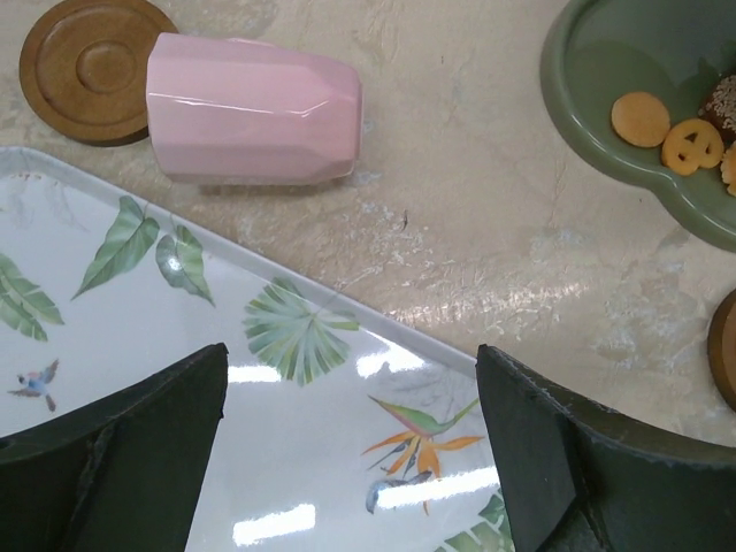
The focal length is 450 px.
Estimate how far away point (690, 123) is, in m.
0.31
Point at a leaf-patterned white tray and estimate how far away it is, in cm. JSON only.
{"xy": [147, 334], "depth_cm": 28.2}
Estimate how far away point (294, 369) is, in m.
0.28
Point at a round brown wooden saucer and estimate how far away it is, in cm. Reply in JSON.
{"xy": [98, 70], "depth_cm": 30.4}
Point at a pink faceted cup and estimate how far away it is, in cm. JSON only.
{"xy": [254, 109], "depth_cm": 23.3}
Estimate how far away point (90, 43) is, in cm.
30.6
